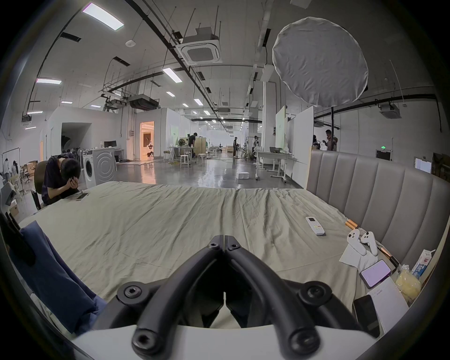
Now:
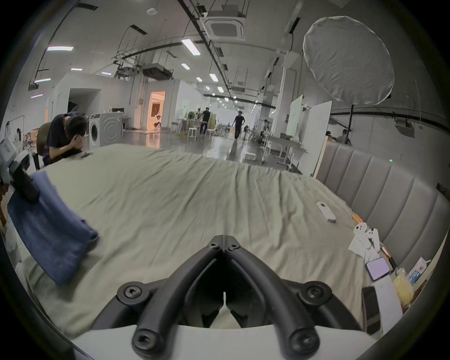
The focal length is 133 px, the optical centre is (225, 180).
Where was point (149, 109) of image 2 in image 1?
[141, 140]
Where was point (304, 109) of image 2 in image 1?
[288, 119]
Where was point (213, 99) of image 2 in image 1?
[201, 123]
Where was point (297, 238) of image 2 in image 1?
[280, 261]
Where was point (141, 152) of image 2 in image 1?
[133, 189]
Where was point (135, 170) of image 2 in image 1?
[128, 210]
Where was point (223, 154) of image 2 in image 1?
[218, 176]
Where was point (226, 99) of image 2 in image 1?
[214, 121]
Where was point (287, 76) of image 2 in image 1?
[268, 89]
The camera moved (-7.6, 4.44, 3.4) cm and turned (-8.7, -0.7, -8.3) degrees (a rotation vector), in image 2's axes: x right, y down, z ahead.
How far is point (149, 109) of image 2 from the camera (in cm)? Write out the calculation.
Match in image 1: (141, 140)
Lens distortion: too large to triangulate
Depth by eye ~ 603.7 cm
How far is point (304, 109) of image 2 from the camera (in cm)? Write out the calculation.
Match in image 1: (288, 119)
Lens distortion: too large to triangulate
Depth by eye ~ 336.3 cm
